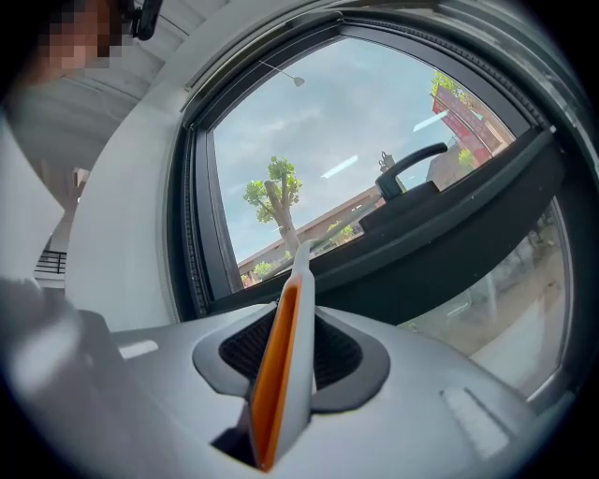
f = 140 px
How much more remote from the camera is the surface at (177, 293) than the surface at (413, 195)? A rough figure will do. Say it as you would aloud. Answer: One hundred ten millimetres
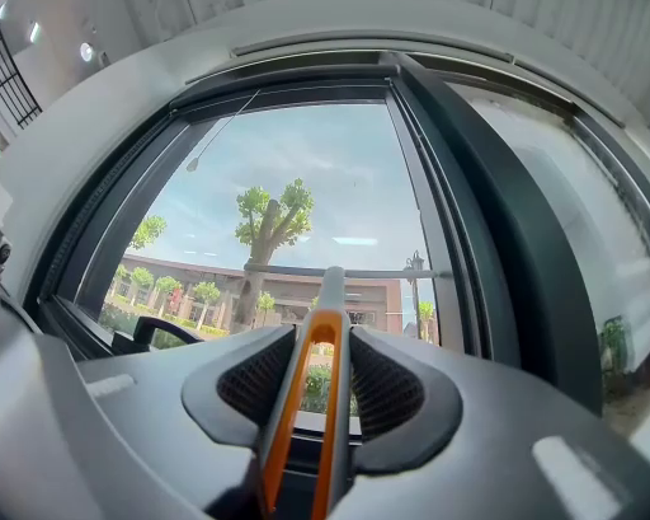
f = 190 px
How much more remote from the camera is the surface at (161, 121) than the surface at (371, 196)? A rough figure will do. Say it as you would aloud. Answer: One hundred fifty-one millimetres
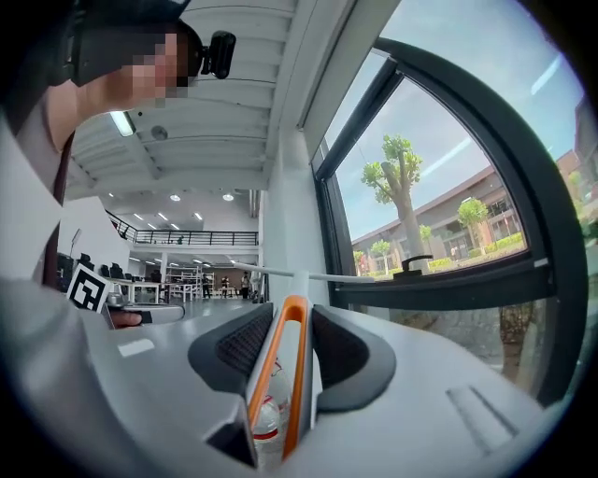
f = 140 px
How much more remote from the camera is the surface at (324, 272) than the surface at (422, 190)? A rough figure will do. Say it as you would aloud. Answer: Four hundred fifty-four millimetres
